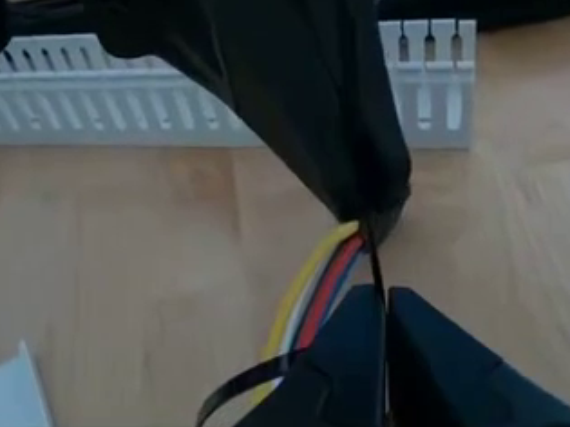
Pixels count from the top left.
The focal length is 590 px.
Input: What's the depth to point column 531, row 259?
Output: around 23.6 cm
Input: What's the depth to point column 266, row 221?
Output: around 28.0 cm
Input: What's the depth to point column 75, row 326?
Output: around 25.2 cm
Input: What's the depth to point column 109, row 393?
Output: around 22.4 cm
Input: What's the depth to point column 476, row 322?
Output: around 21.8 cm
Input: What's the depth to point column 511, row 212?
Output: around 25.8 cm
